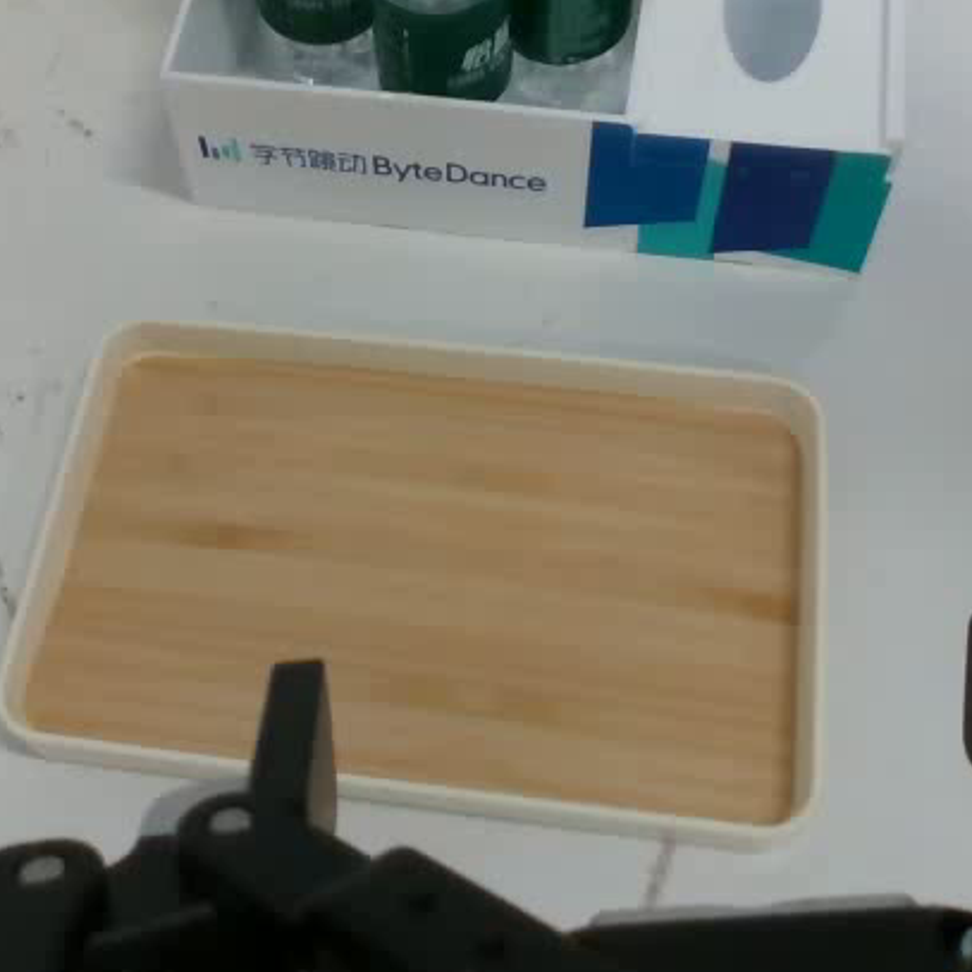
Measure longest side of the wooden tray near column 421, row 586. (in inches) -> 11.8
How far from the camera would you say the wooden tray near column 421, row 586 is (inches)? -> 22.1
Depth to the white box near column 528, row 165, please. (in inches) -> 23.8
